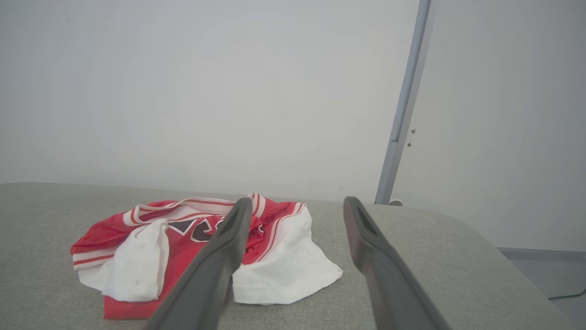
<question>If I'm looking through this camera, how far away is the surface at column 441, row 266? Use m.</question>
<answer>About 0.319m</answer>
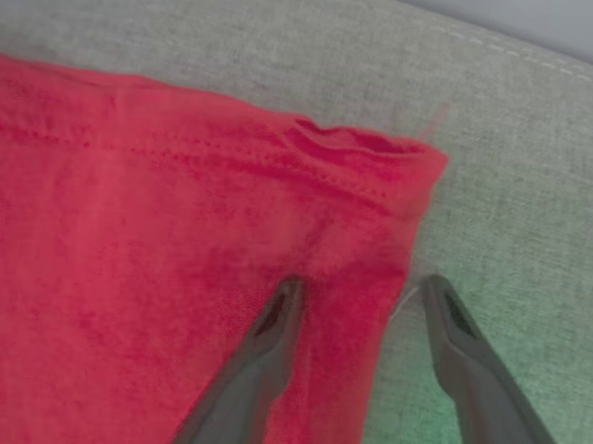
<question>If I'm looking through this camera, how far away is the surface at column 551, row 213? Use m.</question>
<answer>About 0.109m</answer>
